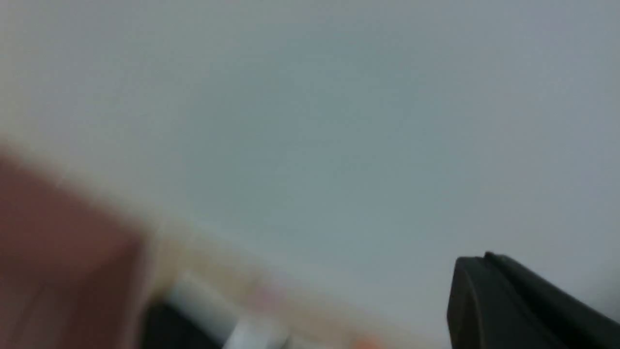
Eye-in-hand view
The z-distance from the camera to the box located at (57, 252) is 0.47 m.
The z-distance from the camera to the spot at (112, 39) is 0.51 m.
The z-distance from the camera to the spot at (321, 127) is 0.61 m.
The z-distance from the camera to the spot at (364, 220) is 0.71 m.
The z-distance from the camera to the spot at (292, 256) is 0.74 m.
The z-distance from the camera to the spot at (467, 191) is 0.69 m.
